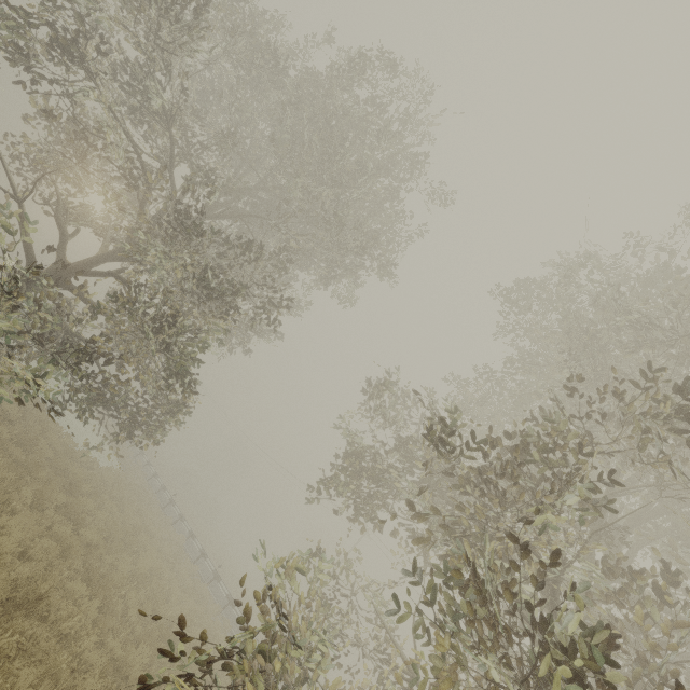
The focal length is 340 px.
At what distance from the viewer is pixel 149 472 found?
32750 millimetres

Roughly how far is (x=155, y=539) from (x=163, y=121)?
1764 centimetres

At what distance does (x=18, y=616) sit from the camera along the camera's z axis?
19.0 ft

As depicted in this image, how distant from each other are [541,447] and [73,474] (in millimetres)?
14760

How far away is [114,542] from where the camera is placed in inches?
457

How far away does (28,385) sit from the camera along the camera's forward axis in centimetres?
623

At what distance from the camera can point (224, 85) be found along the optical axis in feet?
45.9

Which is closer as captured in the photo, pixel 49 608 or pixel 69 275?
pixel 49 608

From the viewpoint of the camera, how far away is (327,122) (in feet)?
36.2

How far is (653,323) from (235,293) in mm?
9572

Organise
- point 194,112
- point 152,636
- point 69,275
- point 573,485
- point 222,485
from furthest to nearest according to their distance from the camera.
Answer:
point 222,485 > point 194,112 > point 69,275 > point 152,636 > point 573,485

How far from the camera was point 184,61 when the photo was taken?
979 cm

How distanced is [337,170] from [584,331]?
344 inches

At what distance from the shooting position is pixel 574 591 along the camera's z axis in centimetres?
324

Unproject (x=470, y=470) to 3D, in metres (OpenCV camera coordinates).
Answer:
(2.13, 2.13, 5.84)

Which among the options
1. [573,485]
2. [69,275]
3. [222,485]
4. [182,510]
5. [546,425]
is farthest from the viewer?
[222,485]

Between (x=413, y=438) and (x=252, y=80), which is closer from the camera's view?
(x=413, y=438)

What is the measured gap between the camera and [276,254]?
35.2 ft

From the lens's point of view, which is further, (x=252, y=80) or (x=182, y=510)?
(x=182, y=510)

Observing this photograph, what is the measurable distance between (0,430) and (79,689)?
7.82 m
